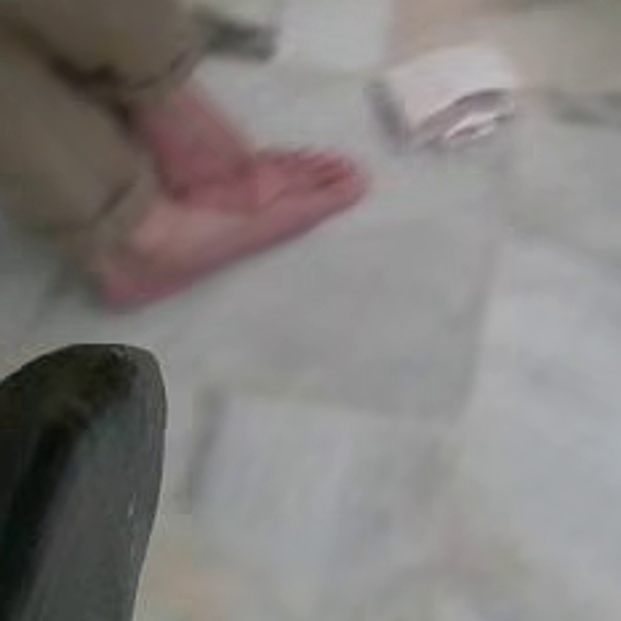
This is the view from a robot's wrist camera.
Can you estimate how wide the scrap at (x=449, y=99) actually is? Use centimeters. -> My estimate is 12.1 cm.
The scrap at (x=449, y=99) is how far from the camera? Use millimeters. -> That's 912 mm.
